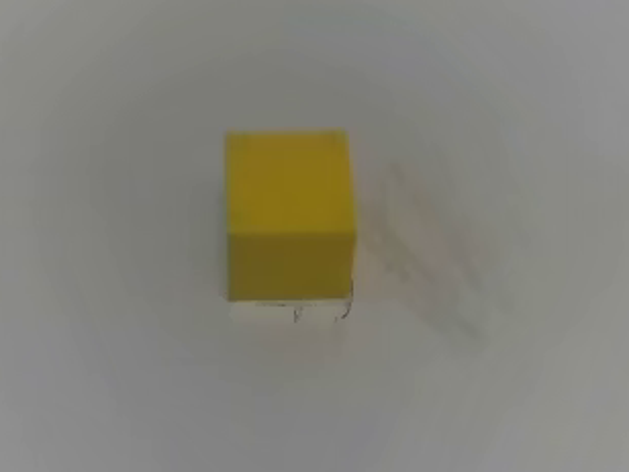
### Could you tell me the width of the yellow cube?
Somewhere near 3.8 cm.

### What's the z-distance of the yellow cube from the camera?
It's 36.6 cm away.

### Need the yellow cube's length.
It measures roughly 5.6 cm.

